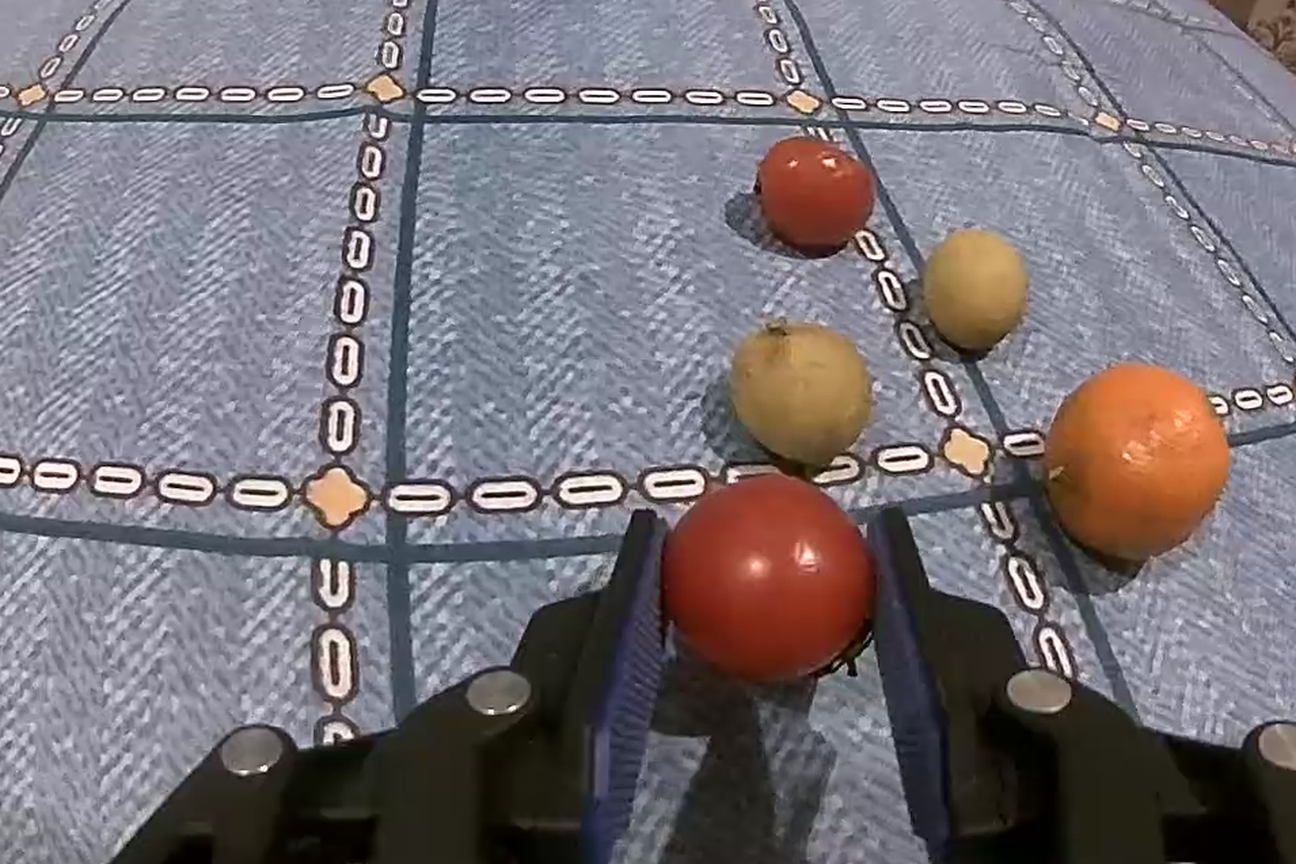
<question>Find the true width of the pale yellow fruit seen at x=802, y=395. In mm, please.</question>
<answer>28 millimeters</answer>
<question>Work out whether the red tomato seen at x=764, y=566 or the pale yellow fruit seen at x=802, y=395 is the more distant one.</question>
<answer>the pale yellow fruit</answer>
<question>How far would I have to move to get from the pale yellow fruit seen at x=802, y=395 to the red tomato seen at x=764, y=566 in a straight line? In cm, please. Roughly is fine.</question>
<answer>5 centimeters</answer>
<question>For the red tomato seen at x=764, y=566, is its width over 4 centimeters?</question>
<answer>no</answer>
